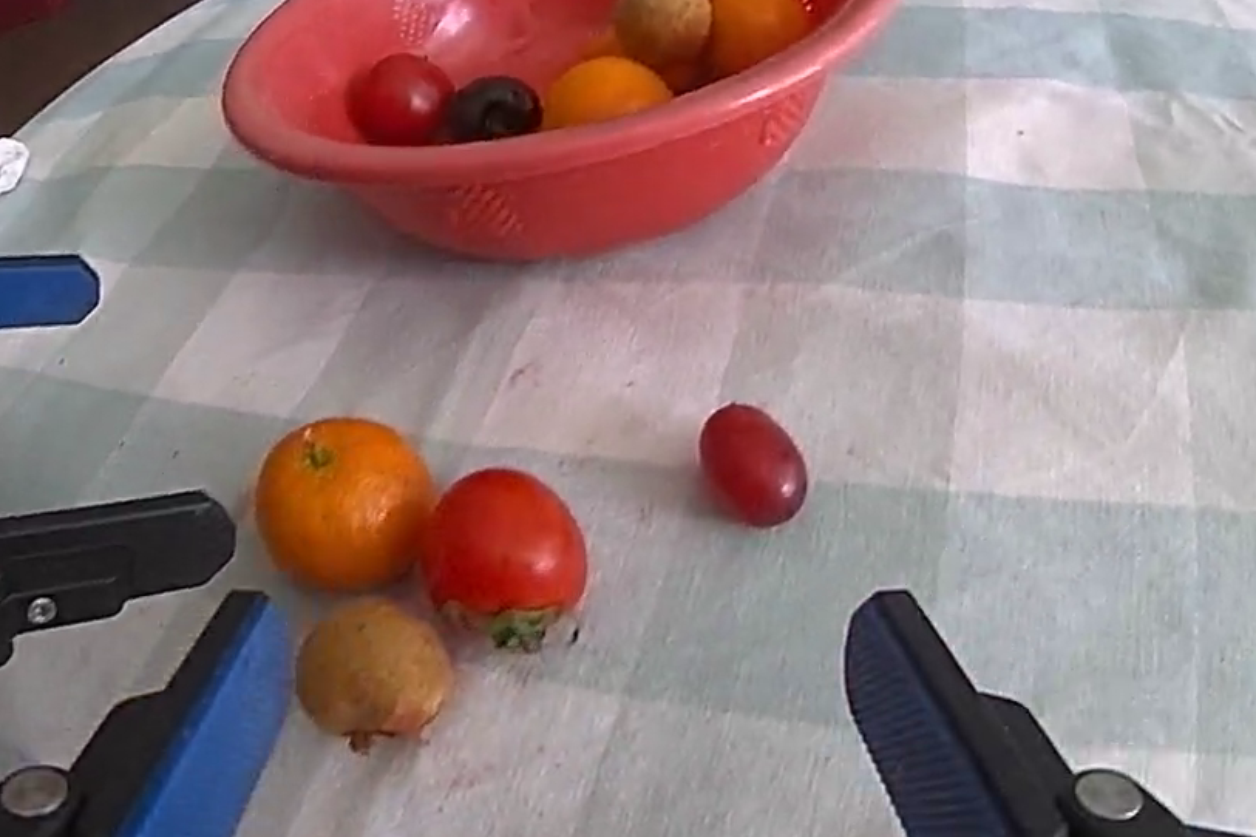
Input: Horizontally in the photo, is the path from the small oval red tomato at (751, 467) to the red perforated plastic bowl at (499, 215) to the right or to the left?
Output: left
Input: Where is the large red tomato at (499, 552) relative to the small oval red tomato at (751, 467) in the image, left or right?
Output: left
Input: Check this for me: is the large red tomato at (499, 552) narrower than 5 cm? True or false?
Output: true
